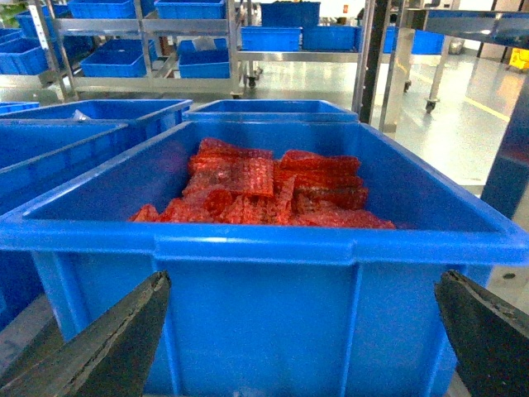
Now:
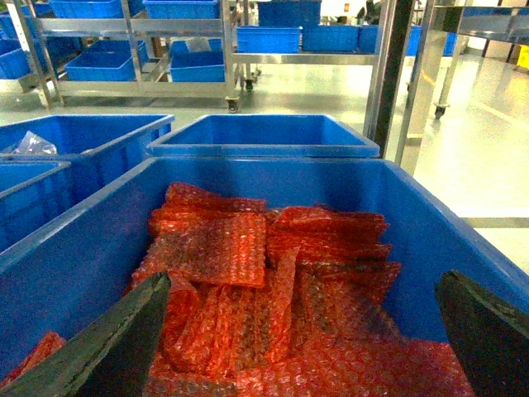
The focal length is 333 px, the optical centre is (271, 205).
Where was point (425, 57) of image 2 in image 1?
[397, 49]
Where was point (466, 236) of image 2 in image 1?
[400, 151]
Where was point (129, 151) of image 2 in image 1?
[162, 123]
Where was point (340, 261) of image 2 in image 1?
[326, 187]
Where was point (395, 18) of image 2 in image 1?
[375, 18]
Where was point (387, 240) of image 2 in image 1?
[360, 176]
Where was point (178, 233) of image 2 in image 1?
[210, 170]
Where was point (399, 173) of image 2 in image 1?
[372, 131]
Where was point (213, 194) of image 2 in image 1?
[234, 146]
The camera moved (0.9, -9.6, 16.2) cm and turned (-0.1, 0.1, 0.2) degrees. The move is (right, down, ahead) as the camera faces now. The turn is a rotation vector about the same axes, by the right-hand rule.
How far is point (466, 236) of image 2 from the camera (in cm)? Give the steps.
Match in image 1: (400, 151)
Lens distortion: small
Without the rotation = (400, 151) rotated by (0.1, -0.1, -0.2) degrees = (399, 150)
Disparity in y = 150 - 236 = -86 px
Pixels from centre = 150 - 205 = -55 px
Depth = (focal length * move down - pixels from centre * move ahead) / disparity = (333 * (-9.6) - (-55) * 16.2) / (-86) = (-3196.8 - (-891)) / (-86) = -2305.8 / (-86) = 26.8 cm
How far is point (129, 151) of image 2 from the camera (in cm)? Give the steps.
Match in image 1: (162, 123)
Lens distortion: small
Without the rotation = (162, 123) rotated by (0.1, -0.1, -0.2) degrees = (161, 123)
Disparity in x = 161 - 129 = 32 px
Pixels from centre = 161 - 271 = -110 px
Depth = (focal length * move right - pixels from centre * move ahead) / disparity = (333 * 0.9 - (-110) * 16.2) / 32 = (299.7 - (-1782)) / 32 = 2081.7 / 32 = 65.1 cm
